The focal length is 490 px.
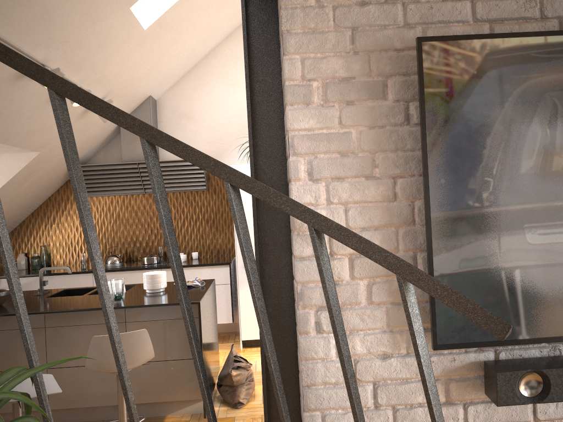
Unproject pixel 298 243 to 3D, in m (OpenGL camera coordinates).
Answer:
(0.05, -0.15, -1.36)

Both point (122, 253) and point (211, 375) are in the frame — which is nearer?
point (211, 375)

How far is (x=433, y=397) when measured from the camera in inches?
45.5

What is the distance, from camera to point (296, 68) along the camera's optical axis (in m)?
1.37

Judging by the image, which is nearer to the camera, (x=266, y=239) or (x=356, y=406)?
(x=356, y=406)

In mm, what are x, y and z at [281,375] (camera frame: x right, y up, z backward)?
(1, -575, -1511)

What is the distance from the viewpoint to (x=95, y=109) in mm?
1274

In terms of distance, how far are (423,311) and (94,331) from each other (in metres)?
3.02

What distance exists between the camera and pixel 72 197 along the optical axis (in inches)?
237

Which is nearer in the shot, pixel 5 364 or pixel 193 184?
pixel 5 364

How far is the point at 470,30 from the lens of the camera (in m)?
1.39

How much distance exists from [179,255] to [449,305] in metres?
0.70

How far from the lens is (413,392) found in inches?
53.7

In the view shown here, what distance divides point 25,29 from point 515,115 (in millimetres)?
3021

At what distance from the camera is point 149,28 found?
14.4ft

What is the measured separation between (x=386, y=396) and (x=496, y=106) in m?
0.85

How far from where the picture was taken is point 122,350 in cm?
129

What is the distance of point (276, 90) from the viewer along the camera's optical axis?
1.53m

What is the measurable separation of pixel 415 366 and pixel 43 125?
4.05 meters

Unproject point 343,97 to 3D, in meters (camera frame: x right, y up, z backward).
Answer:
(0.18, 0.26, -1.38)

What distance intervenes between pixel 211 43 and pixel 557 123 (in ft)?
16.8

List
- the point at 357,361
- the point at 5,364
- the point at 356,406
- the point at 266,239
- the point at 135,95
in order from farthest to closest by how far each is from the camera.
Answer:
the point at 135,95
the point at 5,364
the point at 266,239
the point at 357,361
the point at 356,406

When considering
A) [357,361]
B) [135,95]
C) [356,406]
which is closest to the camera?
[356,406]
